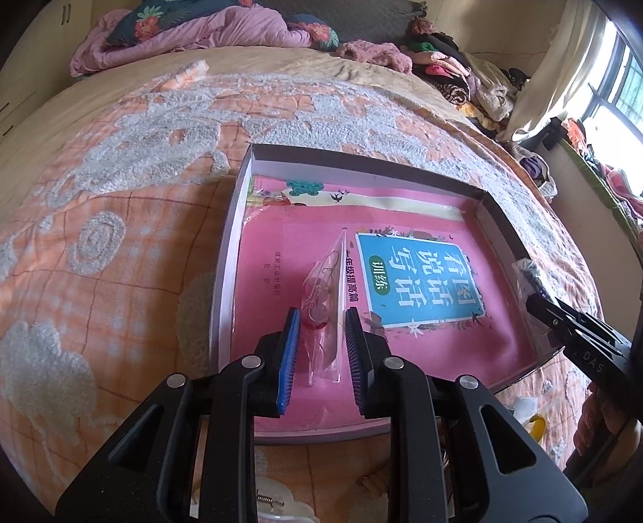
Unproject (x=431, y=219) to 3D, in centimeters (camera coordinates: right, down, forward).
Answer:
(12.6, -4.1, 26.0)

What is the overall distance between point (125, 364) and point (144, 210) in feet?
0.429

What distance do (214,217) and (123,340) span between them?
12.2 cm

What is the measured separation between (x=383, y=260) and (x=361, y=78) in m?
0.758

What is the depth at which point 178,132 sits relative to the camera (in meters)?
0.261

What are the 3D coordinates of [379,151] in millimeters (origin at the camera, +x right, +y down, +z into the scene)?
(84, -150, 328)

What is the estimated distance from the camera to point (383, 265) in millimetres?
198

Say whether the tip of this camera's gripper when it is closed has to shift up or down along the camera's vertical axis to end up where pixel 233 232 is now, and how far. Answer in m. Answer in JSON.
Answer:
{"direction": "up", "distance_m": 0.051}

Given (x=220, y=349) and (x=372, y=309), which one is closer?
(x=220, y=349)

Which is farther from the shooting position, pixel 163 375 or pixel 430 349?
pixel 430 349

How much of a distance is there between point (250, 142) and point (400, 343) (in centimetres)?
26.7

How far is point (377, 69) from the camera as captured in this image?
0.899 meters

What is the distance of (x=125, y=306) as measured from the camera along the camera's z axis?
133 mm

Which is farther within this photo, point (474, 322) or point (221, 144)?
point (221, 144)

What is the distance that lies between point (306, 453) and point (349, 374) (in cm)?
5.7

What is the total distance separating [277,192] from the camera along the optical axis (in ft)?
0.750

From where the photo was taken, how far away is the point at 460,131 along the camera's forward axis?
1.673ft

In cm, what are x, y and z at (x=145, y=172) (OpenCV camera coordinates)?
(-18.8, -9.0, 20.6)

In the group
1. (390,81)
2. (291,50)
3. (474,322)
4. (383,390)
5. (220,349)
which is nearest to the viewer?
(383,390)

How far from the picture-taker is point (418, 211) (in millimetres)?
262

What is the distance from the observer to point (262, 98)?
374mm

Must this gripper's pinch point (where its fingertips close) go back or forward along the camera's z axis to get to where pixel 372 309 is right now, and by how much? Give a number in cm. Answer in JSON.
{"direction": "forward", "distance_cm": 4.3}

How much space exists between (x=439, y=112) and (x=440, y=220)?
610mm

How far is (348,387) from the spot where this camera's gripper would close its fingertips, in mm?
49

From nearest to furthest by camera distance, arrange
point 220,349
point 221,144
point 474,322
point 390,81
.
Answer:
point 220,349, point 474,322, point 221,144, point 390,81

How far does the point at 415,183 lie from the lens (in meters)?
0.263

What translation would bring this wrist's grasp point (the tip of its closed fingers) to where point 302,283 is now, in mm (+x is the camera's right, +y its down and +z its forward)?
(-13, -16, 44)
